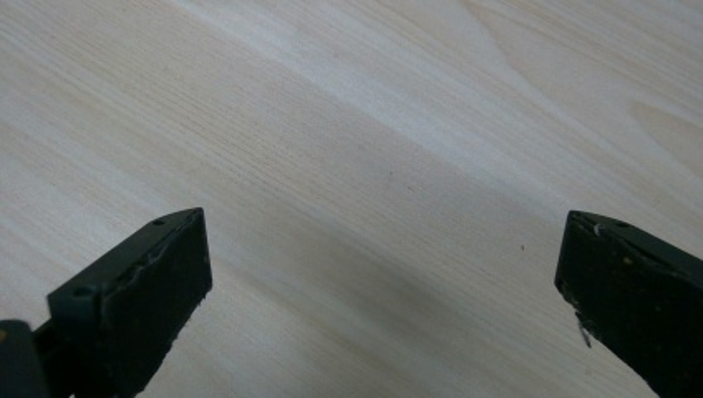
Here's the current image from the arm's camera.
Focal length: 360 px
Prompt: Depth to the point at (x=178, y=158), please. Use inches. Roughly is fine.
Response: ~6 inches

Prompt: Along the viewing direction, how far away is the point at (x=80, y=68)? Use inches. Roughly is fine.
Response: ~6 inches

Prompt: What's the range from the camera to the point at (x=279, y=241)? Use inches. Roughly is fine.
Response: ~6 inches

